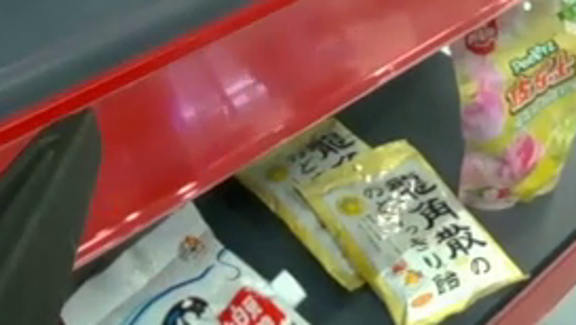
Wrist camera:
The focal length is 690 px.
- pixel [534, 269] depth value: 61.4 cm
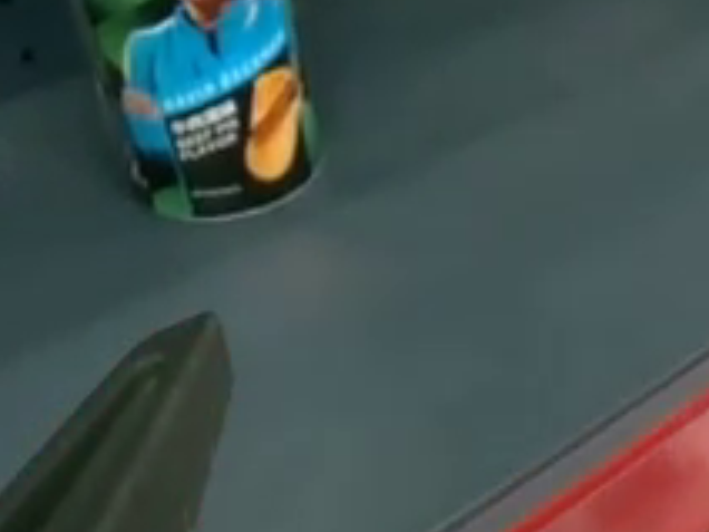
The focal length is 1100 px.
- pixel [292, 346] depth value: 33.8 cm
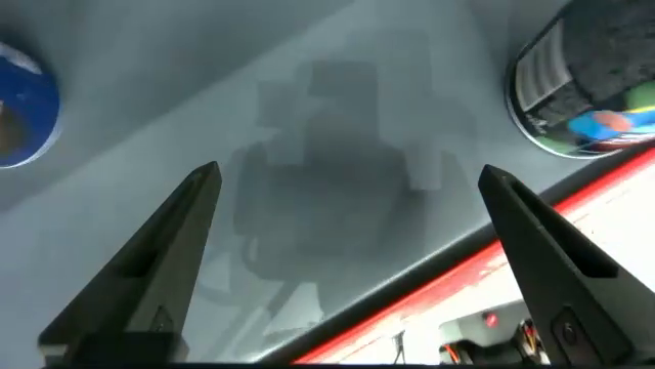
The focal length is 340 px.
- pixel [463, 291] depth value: 16.3 cm
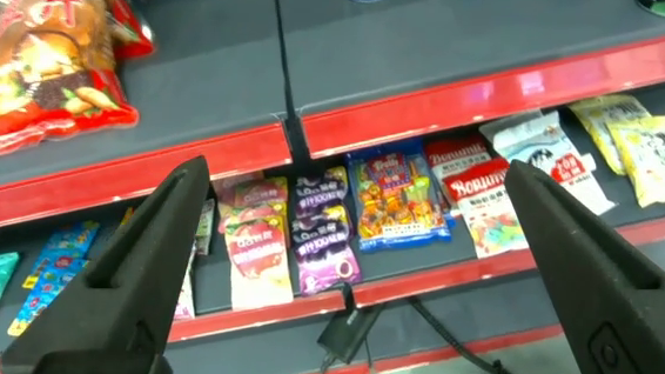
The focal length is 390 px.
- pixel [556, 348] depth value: 100.2 cm
